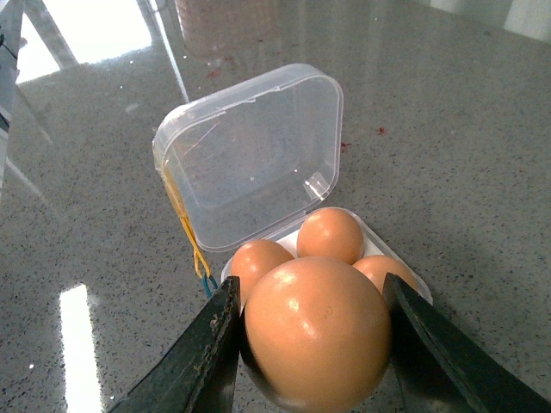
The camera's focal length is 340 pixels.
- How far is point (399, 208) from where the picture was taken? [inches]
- Estimated at 11.3 in.
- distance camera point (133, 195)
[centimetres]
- 33.5 cm or so.
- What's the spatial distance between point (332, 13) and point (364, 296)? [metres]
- Best guess: 0.667 m.
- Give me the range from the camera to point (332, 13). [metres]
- Approximately 0.625 m.
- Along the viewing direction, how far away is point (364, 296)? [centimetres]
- 8.7 cm.
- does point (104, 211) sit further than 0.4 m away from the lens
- No
